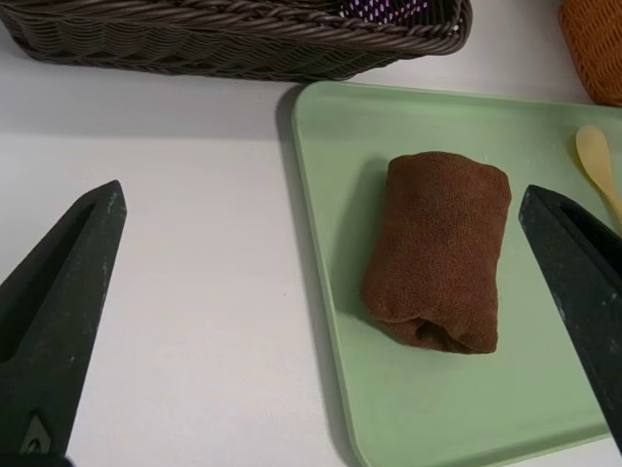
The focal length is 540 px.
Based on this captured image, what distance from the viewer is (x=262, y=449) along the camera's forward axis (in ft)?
0.953

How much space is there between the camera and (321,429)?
308mm

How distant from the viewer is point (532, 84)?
0.502 meters

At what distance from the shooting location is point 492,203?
0.337 metres

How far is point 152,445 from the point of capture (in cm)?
26.8

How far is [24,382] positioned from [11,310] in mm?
14

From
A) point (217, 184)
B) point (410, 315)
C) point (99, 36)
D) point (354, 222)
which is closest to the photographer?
point (99, 36)

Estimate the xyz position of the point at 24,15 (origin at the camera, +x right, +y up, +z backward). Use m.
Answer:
(-0.136, 0.103, -0.241)

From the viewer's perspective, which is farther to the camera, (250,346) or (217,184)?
(217,184)

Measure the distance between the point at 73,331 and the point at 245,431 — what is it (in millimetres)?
219

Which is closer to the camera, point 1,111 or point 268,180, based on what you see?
point 1,111

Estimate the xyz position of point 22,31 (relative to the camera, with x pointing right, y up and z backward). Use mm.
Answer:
(-155, 108, -273)

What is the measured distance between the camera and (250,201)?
339 mm

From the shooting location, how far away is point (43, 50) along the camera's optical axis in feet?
0.960

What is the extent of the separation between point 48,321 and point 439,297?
0.251 meters

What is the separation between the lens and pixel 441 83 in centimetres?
45.0

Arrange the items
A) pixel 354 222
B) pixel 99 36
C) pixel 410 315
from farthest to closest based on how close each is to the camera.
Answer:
pixel 354 222 > pixel 410 315 > pixel 99 36

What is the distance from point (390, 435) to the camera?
0.321 meters

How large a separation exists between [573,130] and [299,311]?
0.329m

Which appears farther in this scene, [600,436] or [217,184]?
[600,436]

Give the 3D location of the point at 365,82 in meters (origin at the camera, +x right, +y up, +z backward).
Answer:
(0.042, 0.117, -0.416)

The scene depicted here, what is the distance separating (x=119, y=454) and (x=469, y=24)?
0.311 m

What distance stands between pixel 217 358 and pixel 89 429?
7.4 cm
